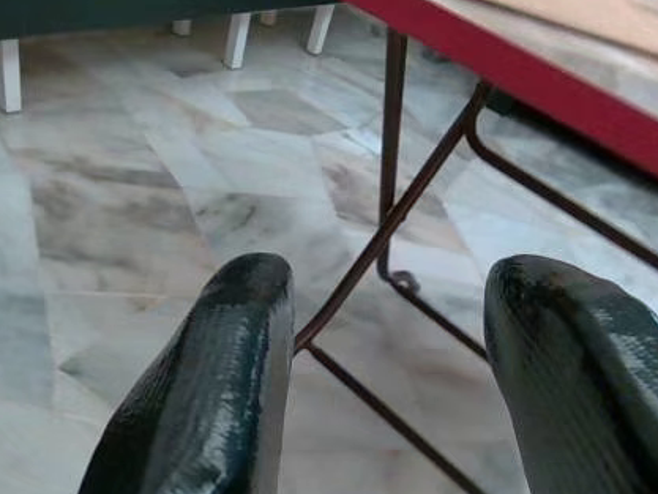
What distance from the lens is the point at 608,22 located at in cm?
31.3

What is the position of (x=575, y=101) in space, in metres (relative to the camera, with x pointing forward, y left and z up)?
(0.277, -0.102, 0.061)

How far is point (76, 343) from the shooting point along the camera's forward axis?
1002 mm

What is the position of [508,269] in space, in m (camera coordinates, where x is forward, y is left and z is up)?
(0.094, -0.026, -0.003)

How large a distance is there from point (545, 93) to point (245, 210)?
46.08 inches

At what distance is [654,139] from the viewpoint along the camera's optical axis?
10.35 inches

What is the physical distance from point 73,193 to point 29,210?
0.106m

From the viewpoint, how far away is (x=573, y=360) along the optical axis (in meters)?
0.070

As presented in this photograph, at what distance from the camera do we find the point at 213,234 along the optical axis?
1.325 meters

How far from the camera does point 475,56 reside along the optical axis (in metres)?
0.300

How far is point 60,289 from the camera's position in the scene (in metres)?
1.081

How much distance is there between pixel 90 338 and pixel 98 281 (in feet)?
0.466

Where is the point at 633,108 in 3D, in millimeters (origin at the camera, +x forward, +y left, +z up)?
(262, -119, 55)

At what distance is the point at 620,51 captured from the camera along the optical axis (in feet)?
0.995

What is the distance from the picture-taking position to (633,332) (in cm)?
7.0

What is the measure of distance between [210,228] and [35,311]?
1.376 feet
